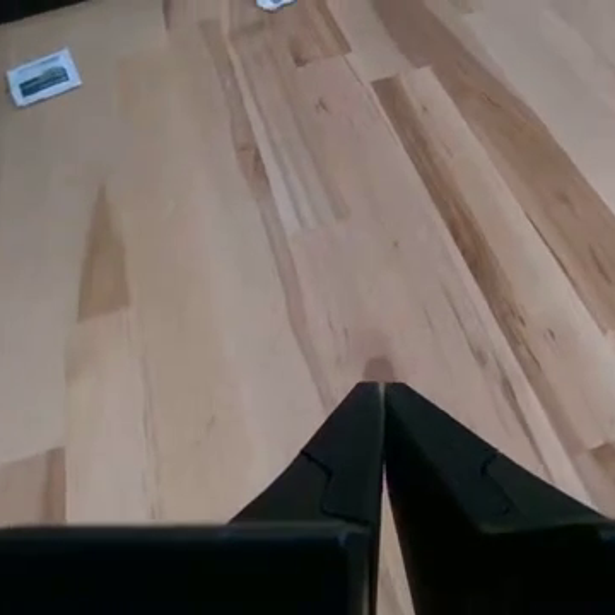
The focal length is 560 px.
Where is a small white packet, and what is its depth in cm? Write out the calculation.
Location: (45, 77)
Edges: (10, 90), (76, 66)
Span in pixels = √((76 − 10)² + (90 − 66)²) = 70 px
True span ≈ 5.3 cm
Distance = focal length × true span ÷ span in pixels = 560 × 5.3 ÷ 70 = 42.4 cm
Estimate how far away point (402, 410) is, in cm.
9.0
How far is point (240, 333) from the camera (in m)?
0.29
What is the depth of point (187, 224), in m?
0.33
